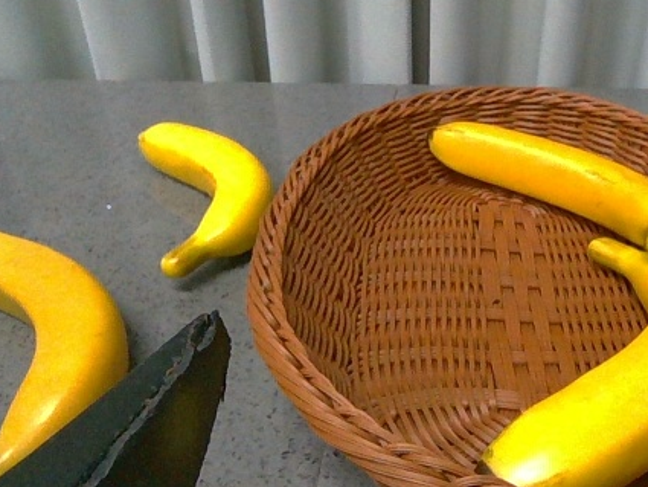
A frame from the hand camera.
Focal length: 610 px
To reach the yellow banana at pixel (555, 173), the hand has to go right.
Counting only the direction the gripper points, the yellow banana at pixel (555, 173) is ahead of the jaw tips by 260 mm.
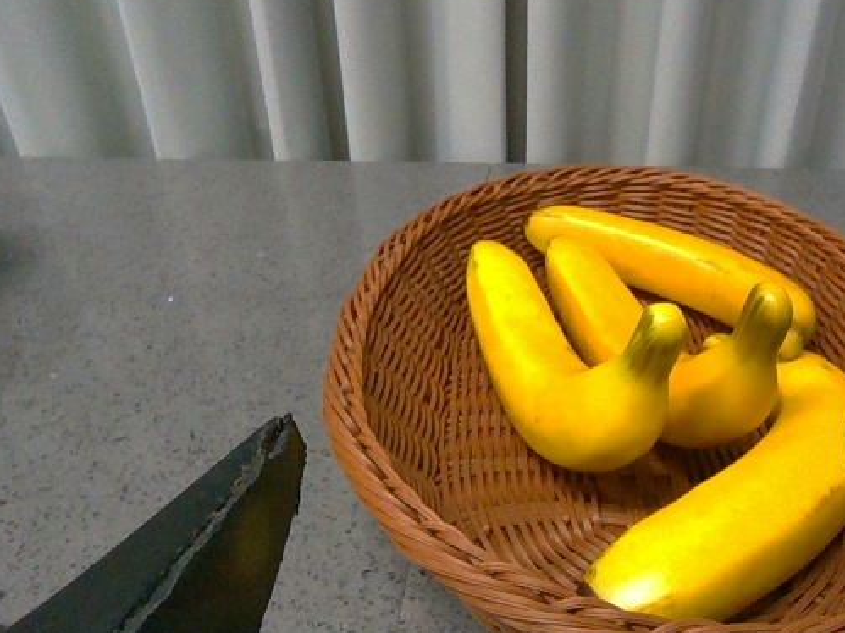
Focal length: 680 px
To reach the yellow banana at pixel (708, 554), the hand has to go right.
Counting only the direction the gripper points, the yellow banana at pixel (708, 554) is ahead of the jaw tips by 65 mm.
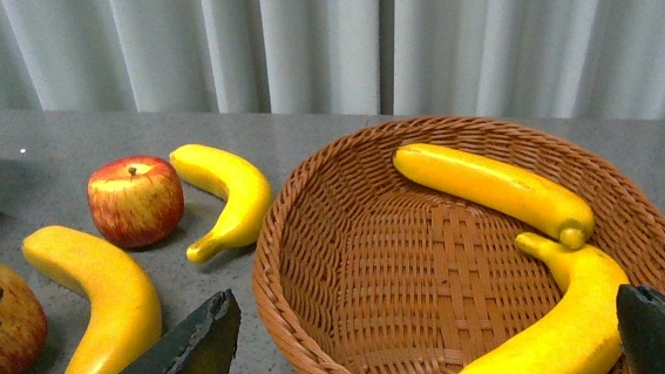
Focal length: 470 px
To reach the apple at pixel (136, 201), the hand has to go left.
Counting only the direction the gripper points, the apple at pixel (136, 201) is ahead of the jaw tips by 227 mm.
